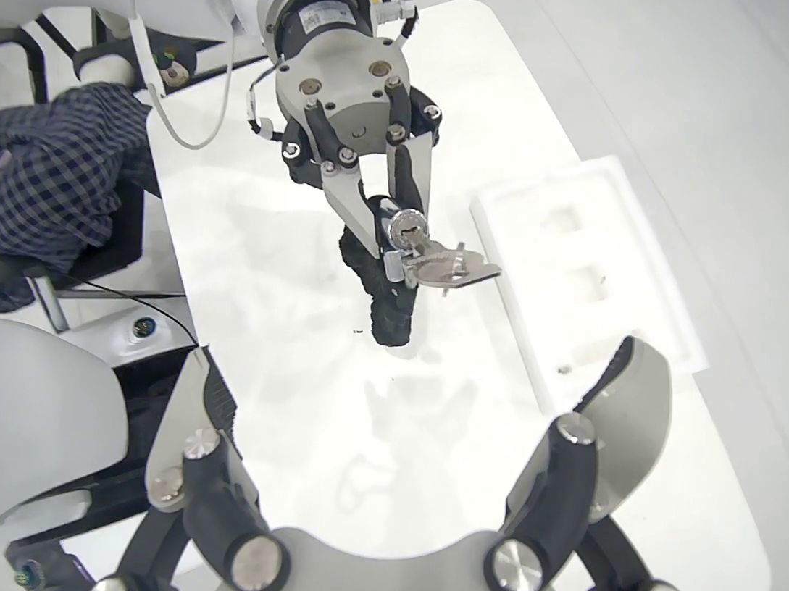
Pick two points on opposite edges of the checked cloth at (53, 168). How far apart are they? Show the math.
Real size: about 28.4 cm
Edge pixels: (53, 99), (53, 271)
Size in the image = 271 - 99 = 172 px
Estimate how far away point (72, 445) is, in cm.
34.0
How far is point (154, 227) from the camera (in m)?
1.139
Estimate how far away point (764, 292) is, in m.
1.056
